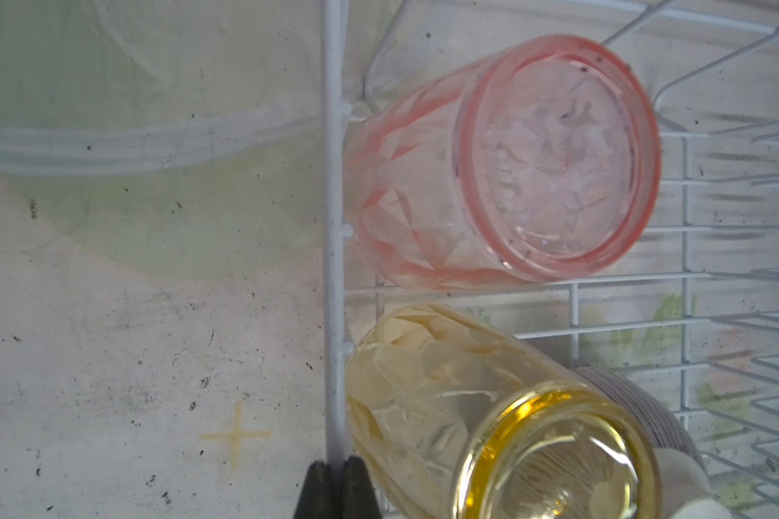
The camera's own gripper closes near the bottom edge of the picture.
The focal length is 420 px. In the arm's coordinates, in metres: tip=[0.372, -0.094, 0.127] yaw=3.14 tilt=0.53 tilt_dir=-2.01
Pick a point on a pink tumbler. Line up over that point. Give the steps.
Pink tumbler: pixel (502, 176)
Spot straight below the gripper: (278, 364)
Gap right in the image ≈ 0.045 m
Gap up in the image ≈ 0.068 m
Image right, in the arm's axes = (cos(yaw), sin(yaw)) = (cos(3.14), sin(3.14)) = (-1.000, 0.002)
Image up, in the arm's axes = (-sin(yaw), cos(yaw)) = (-0.002, -1.000)
Move = gap right × image right + gap up × image up = 0.045 × (-1.000, 0.002) + 0.068 × (-0.002, -1.000) = (-0.045, -0.068) m
New position = tip + move = (0.372, -0.094) + (-0.045, -0.068) = (0.327, -0.162) m
Length of the move = √((-0.045)² + (-0.068)²) = 0.082 m
Already lined up (within 0.02 m)? 0.082 ≥ 0.02, so no
